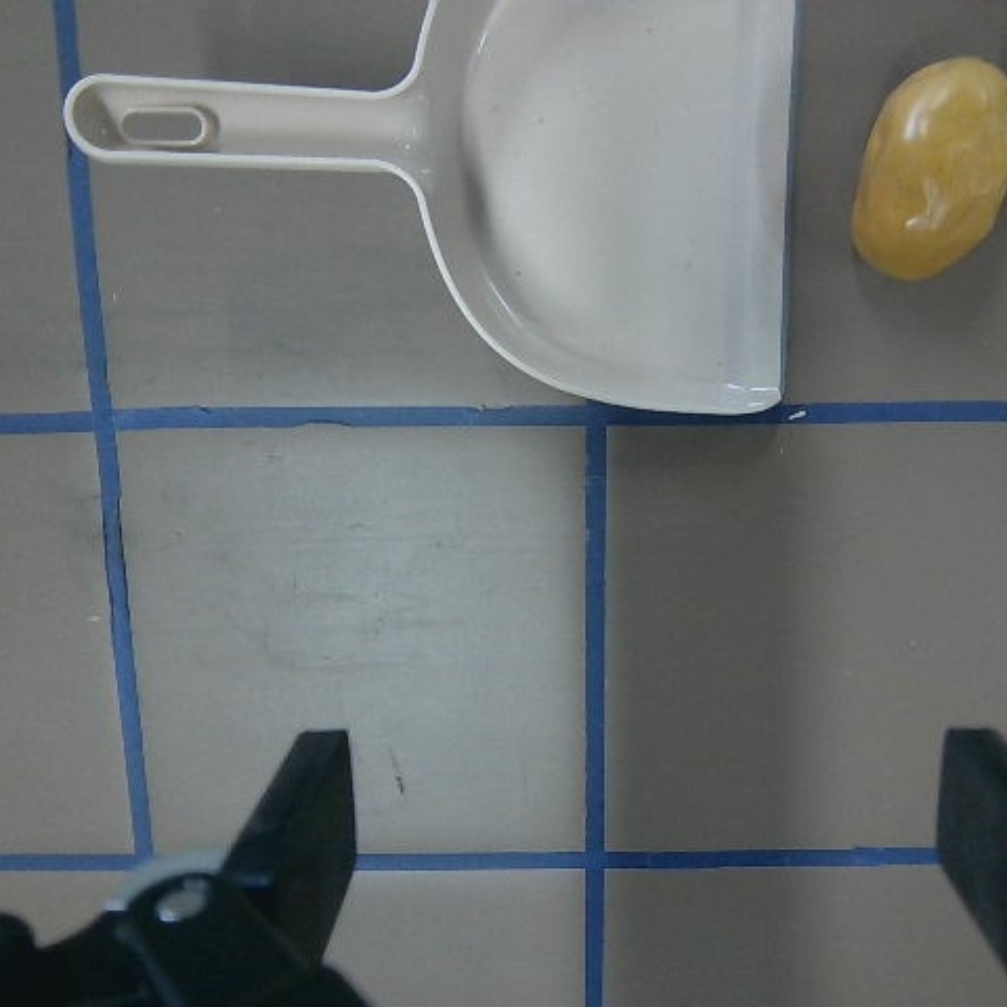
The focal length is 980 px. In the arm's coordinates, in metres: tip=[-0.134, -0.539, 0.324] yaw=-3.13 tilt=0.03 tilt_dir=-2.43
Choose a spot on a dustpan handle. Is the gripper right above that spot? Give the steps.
Dustpan handle: pixel (129, 120)
Going straight down, the gripper lands at: (600, 456)
Offset right in the image ≈ -0.183 m
Offset up in the image ≈ 0.146 m
Image right, in the arm's axes = (cos(yaw), sin(yaw)) = (cos(-3.13), sin(-3.13)) = (-1.000, -0.012)
Image up, in the arm's axes = (-sin(yaw), cos(yaw)) = (0.012, -1.000)
Move = offset right × image right + offset up × image up = -0.183 × (-1.000, -0.012) + 0.146 × (0.012, -1.000) = (0.185, -0.144) m
Target = tip + move = (-0.134, -0.539) + (0.185, -0.144) = (0.051, -0.683) m
Length of the move = √(0.185² + (-0.144)²) = 0.234 m
Lined up (within 0.02 m)? 0.234 ≥ 0.02, so no
